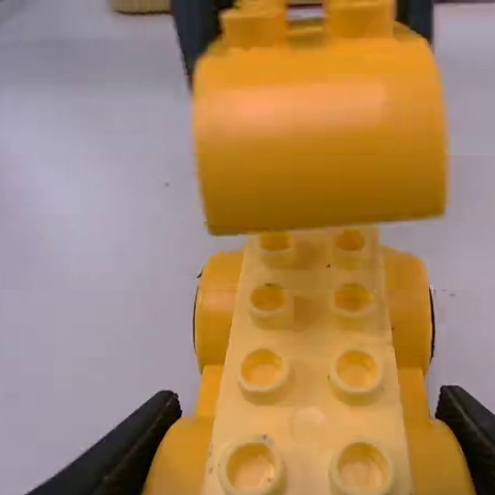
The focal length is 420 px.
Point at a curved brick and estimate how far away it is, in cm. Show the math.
Location: (320, 139)
Edge pixels: (193, 121), (443, 100)
Size in the image = √((443 − 193)² + (121 − 100)²) = 251 px
Real size ≈ 3.1 cm
Depth = focal length × real size / size in the image = 420 × 3.1 / 251 = 5.2 cm
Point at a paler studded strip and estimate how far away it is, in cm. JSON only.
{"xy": [310, 363], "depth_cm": 7.5}
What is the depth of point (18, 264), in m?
0.150
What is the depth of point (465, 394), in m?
0.084
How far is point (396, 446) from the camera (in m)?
0.065
